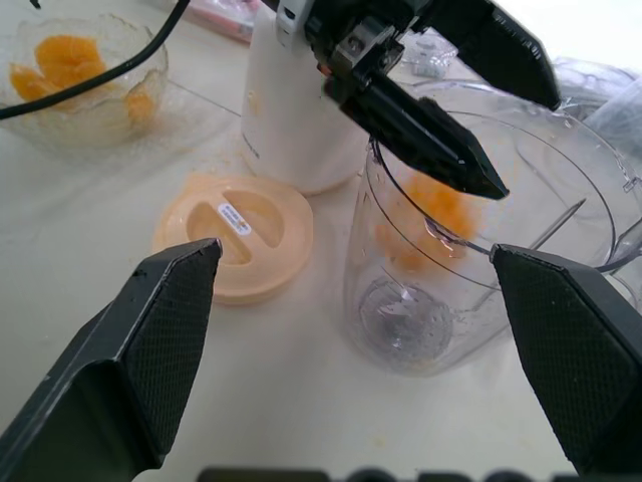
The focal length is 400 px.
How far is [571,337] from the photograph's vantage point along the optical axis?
0.228 ft

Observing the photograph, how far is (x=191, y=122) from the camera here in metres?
0.429

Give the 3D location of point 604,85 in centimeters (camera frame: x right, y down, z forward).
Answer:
(37.8, -20.3, 51.9)

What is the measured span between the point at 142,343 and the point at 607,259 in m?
0.184

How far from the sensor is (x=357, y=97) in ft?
0.483

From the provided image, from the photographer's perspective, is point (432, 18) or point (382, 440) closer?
point (432, 18)

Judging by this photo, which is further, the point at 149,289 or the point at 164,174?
the point at 164,174

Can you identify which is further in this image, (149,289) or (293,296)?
(293,296)

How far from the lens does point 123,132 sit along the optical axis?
0.376 m

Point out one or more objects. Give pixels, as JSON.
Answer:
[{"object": "orange segment", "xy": [435, 206]}]

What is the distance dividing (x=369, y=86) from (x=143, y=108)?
0.988ft

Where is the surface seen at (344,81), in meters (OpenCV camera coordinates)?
(0.010, -0.058, 0.144)

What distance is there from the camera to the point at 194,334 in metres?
0.083

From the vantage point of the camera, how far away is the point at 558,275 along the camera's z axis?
0.075 metres

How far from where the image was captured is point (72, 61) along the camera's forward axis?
15.65 inches

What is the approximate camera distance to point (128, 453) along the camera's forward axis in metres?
0.062

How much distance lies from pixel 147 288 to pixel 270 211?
27.8 cm

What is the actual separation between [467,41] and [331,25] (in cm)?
6.9
